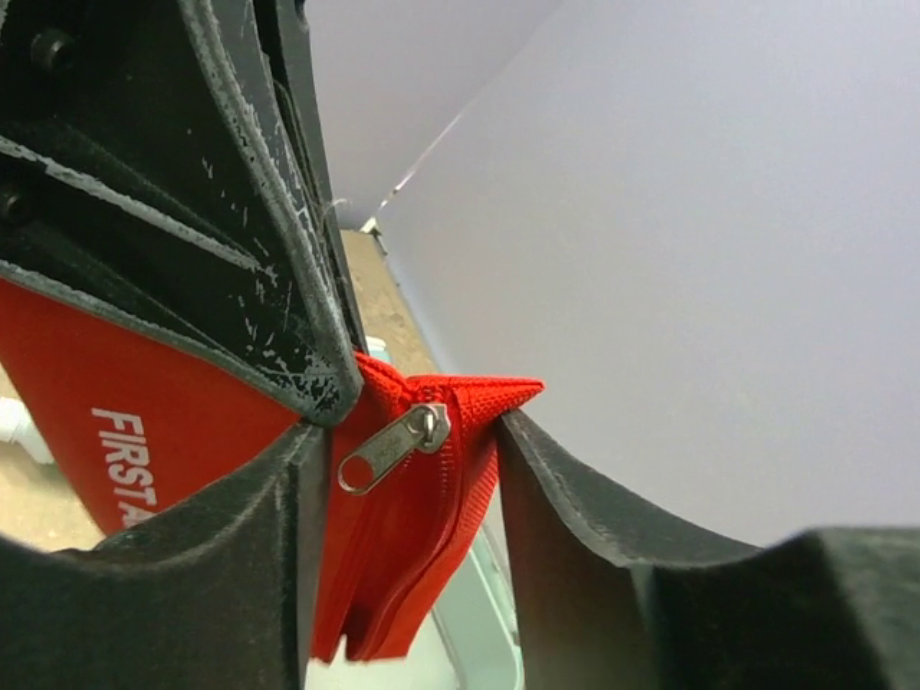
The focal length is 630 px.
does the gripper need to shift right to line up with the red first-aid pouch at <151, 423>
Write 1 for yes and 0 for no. 0
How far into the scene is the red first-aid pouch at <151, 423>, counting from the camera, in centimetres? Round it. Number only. 14
